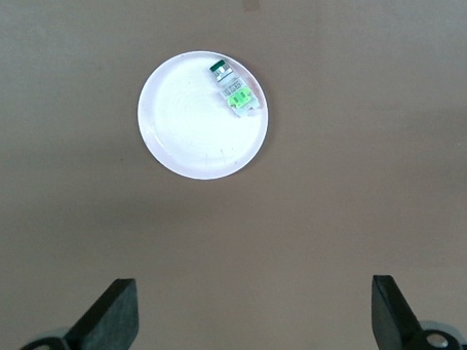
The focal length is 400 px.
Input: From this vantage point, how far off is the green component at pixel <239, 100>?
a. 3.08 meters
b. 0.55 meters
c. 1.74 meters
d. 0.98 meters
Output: b. 0.55 meters
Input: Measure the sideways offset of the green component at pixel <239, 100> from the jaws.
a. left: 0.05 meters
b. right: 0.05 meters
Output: a. left: 0.05 meters
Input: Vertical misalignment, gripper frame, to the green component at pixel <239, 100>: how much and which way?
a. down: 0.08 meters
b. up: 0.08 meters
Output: b. up: 0.08 meters
